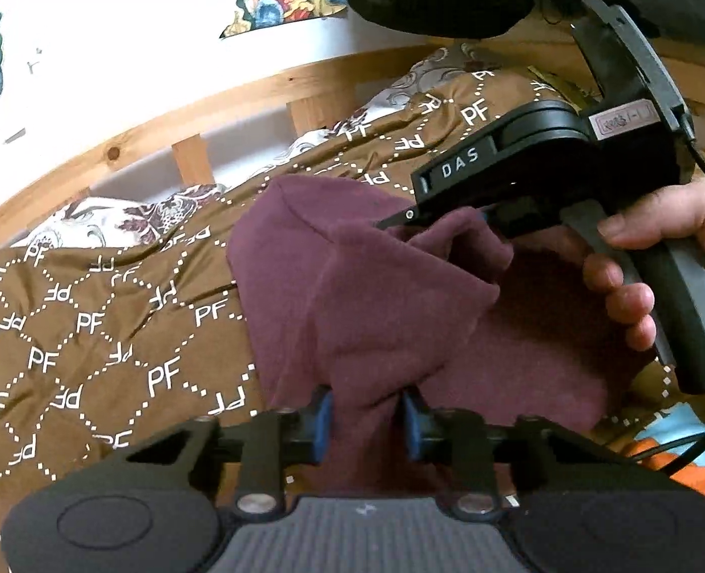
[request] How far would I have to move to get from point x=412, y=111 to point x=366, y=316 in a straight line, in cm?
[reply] 36.4 centimeters
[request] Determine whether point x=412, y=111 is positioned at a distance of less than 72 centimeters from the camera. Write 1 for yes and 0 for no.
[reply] 1
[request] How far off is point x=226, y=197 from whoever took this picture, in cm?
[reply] 42.3 centimeters
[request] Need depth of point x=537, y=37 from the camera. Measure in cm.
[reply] 46.8 centimeters
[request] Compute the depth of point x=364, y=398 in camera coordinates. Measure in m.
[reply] 0.138 meters
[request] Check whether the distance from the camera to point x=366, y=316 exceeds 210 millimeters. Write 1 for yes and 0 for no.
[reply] 0
